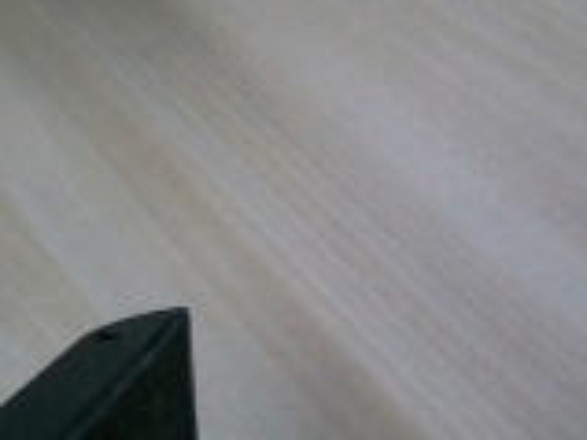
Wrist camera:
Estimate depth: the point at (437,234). About 0.145 metres.
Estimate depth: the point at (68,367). About 0.080 metres.
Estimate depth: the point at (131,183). About 0.168 metres.
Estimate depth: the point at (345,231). About 0.150 metres.
